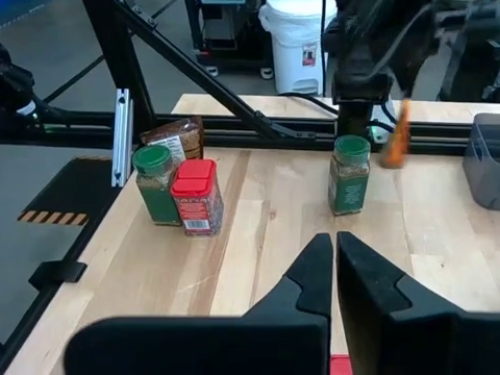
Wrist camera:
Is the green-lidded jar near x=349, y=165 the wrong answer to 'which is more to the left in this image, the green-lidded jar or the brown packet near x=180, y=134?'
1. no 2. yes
2
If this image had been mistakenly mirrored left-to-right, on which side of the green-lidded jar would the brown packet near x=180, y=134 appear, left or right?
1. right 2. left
1
